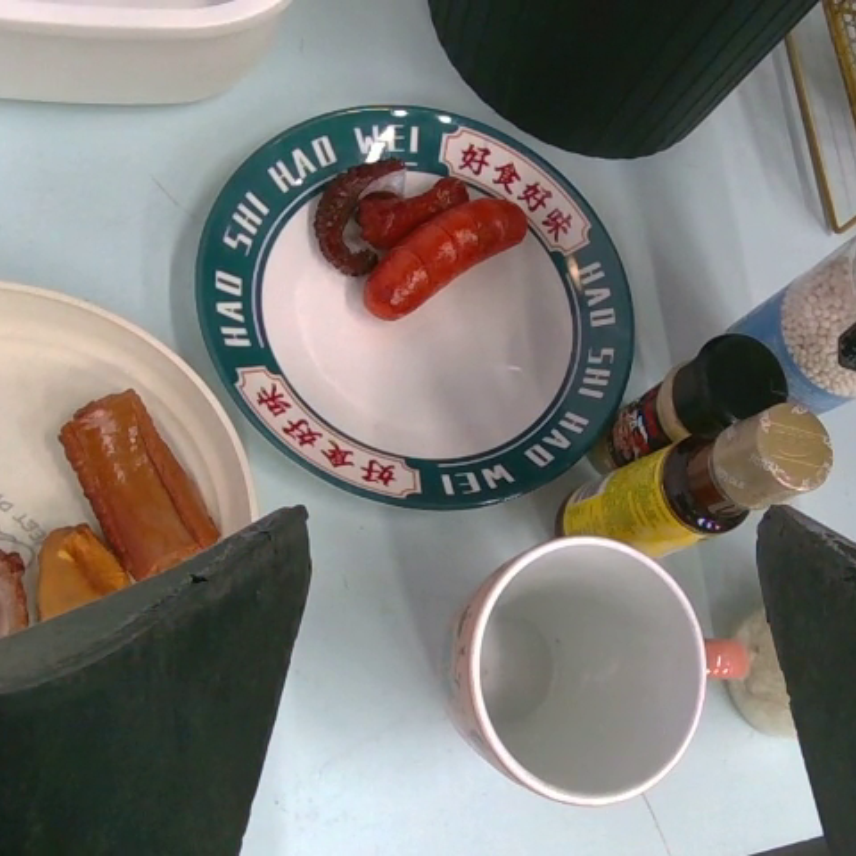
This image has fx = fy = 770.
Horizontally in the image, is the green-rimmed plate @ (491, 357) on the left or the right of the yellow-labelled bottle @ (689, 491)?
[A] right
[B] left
B
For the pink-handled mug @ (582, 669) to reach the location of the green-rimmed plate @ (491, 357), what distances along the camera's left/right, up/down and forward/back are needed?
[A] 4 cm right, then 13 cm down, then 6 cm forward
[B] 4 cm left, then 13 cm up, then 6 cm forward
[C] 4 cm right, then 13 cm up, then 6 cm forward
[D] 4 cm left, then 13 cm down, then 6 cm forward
B
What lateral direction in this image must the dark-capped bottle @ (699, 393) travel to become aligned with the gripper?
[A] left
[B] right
A
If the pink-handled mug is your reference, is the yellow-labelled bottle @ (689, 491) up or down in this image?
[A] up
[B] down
A
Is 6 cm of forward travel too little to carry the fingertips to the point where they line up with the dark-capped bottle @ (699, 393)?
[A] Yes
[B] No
A
